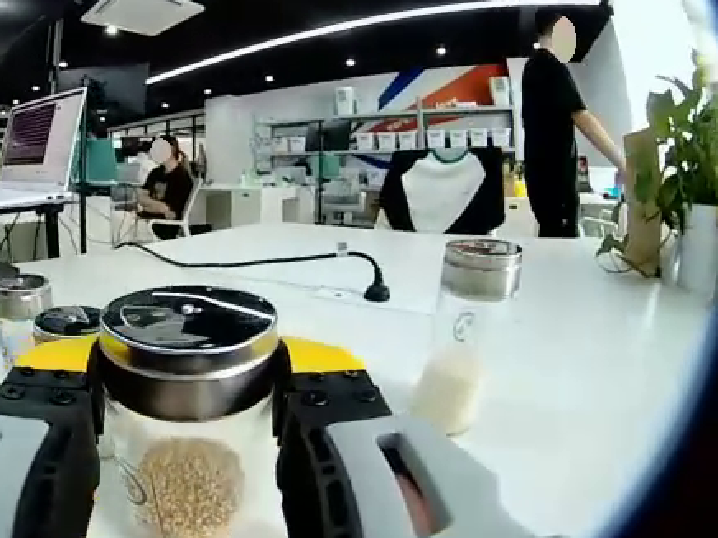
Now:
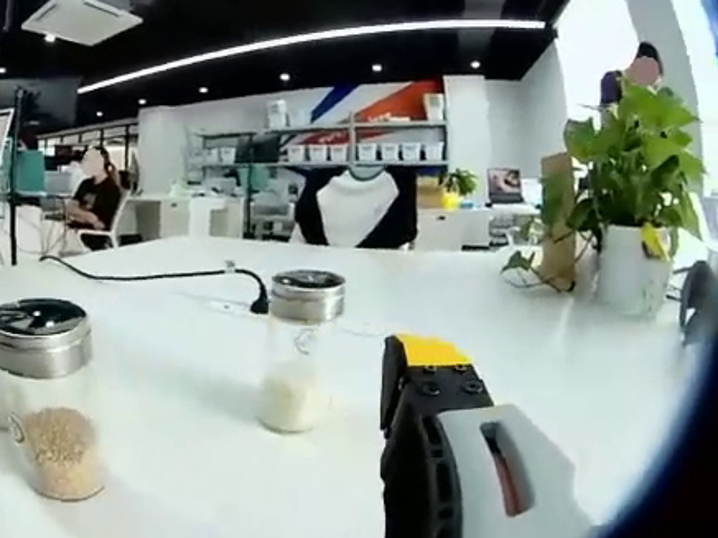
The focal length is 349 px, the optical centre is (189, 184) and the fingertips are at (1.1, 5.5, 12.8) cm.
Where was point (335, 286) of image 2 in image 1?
[514, 254]
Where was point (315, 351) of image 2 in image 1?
[476, 337]
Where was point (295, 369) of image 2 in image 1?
[460, 358]
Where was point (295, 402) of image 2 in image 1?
[462, 397]
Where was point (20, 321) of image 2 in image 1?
[162, 322]
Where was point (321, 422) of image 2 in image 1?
[475, 421]
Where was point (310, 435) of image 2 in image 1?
[468, 436]
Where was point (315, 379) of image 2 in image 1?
[484, 367]
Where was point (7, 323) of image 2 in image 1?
[138, 323]
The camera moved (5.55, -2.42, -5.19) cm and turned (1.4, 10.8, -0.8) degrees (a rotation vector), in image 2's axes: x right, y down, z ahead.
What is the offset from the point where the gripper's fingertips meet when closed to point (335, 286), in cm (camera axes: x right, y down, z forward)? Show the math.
In image 1: (514, 254)
Lens distortion: too large to triangulate
Depth ≈ 20.7 cm
Right of the camera ≈ 9.5 cm
Down from the camera ≈ 6.7 cm
From the fingertips = (right, down, depth) − fingertips = (9.5, 6.7, 20.7) − (1.1, 5.5, 12.8) = (8.4, 1.2, 7.9) cm
If I closed now, would that point be between the fingertips? no
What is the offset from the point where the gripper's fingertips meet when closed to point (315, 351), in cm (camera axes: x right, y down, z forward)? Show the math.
In image 1: (476, 337)
Lens distortion: too large to triangulate
Depth ≈ 20.2 cm
Right of the camera ≈ 8.4 cm
Down from the camera ≈ 11.1 cm
From the fingertips = (right, down, depth) − fingertips = (8.4, 11.1, 20.2) − (1.1, 5.5, 12.8) = (7.3, 5.6, 7.4) cm
If I closed now, would that point be between the fingertips? no
